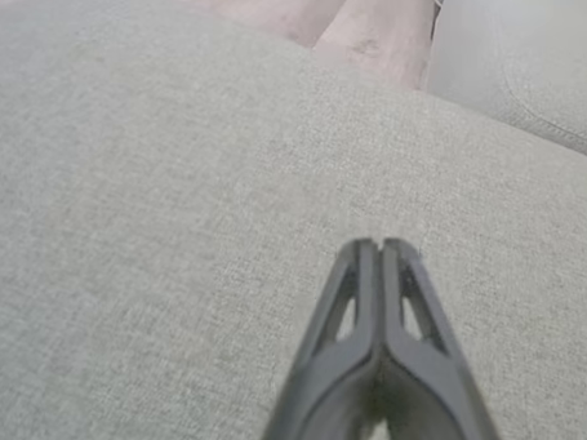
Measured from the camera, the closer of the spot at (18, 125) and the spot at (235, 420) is the spot at (235, 420).
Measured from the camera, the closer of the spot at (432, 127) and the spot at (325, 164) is the spot at (325, 164).
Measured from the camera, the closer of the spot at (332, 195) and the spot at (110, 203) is the spot at (110, 203).
